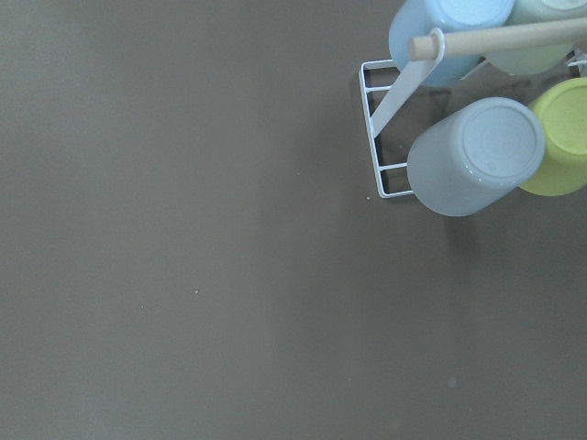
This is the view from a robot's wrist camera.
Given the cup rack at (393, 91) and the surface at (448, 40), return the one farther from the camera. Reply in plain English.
Between the cup rack at (393, 91) and the surface at (448, 40), the object deeper in the scene is the cup rack at (393, 91).
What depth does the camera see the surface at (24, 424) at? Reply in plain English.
The camera depth at the surface at (24, 424) is 37.6 cm.
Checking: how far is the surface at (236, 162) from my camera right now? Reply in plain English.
Judging by eye, the surface at (236, 162) is 40.8 cm from the camera.
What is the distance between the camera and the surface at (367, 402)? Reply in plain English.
Looking through the camera, the surface at (367, 402) is about 38.9 cm away.
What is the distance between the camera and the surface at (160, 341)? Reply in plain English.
The surface at (160, 341) has a depth from the camera of 38.8 cm.
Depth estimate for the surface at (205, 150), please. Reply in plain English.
From the viewpoint of this photo, the surface at (205, 150) is 40.8 cm away.
